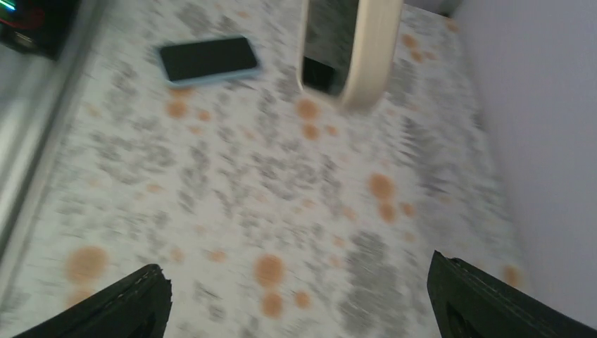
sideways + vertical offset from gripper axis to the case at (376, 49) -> 1.8 cm right and 6.6 cm up
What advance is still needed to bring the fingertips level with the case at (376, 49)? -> 1.5 cm
